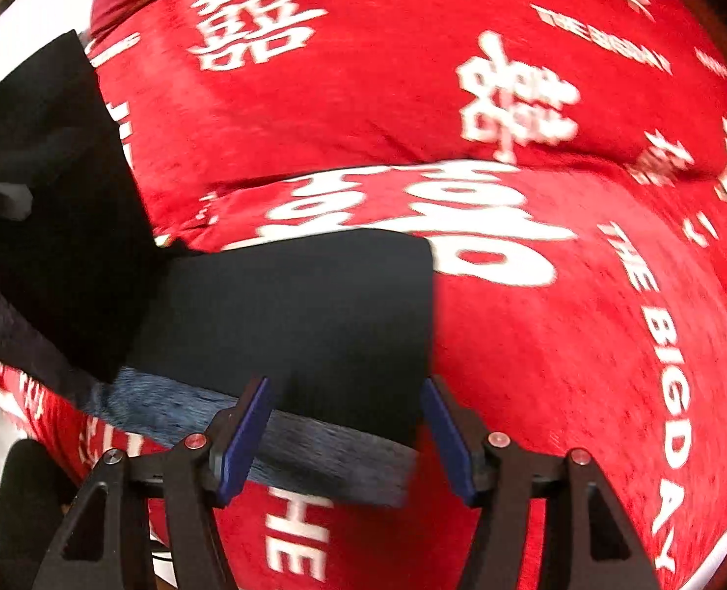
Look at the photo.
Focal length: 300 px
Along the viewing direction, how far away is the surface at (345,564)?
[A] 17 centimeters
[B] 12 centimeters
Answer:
B
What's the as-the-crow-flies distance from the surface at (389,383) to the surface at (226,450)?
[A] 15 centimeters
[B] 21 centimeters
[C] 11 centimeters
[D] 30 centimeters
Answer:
C
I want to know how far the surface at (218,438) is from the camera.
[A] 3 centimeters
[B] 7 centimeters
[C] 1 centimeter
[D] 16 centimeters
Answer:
B
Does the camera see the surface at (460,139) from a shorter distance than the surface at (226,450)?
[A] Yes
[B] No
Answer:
B
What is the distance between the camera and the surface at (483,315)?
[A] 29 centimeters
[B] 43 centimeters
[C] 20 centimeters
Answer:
C
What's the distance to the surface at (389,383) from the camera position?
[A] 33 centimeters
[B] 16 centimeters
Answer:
B
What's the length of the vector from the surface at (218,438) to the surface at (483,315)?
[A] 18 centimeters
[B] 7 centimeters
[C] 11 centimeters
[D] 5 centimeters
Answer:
A
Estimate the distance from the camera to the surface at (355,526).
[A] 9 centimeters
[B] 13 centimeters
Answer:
B
